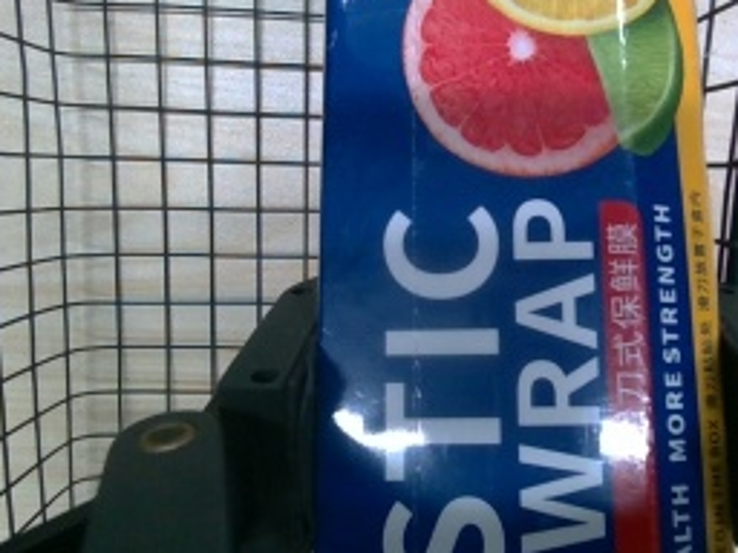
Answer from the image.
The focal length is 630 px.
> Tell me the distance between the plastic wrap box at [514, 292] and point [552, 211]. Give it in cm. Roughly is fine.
It comes to 1 centimeter.
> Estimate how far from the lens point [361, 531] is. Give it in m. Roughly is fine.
Close to 0.07 meters.
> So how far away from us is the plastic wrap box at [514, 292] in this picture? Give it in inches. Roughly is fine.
Roughly 3 inches.
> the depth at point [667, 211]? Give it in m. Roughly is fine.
Roughly 0.07 meters from the viewpoint.
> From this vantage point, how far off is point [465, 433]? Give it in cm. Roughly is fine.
Point [465, 433] sits about 7 centimeters away.
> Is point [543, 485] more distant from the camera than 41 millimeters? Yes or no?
Yes
